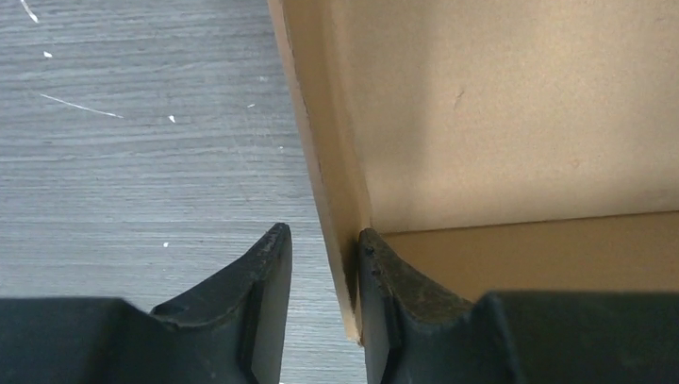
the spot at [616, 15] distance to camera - 14 centimeters
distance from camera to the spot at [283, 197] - 19 centimeters
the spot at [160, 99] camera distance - 17 centimeters
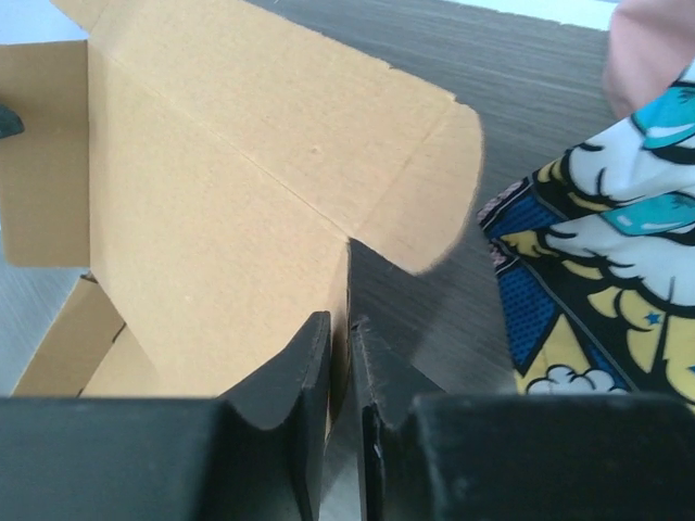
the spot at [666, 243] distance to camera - 21 centimeters
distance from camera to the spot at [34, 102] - 29 centimeters
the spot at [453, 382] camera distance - 28 centimeters
